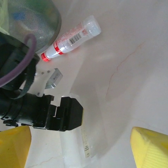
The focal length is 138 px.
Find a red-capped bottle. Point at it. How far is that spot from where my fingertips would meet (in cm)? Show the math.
Where the fingertips would meet: pixel (80, 133), depth: about 9.4 cm
Red-capped bottle: pixel (72, 36), depth: about 38.4 cm
Forward = object depth - fingertip depth = 38.4 - 9.4 = 29.0 cm
Right of the fingertips: about -1.8 cm
Down from the fingertips: about -16.6 cm
Total distance = sqrt(forward^2 + right^2 + down^2) = sqrt(29.0^2 + (-1.8)^2 + (-16.6)^2) = 33.5 cm
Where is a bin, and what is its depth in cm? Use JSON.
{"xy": [34, 21], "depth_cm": 38.0}
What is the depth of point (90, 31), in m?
0.369
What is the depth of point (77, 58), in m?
0.423
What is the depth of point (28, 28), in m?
0.382
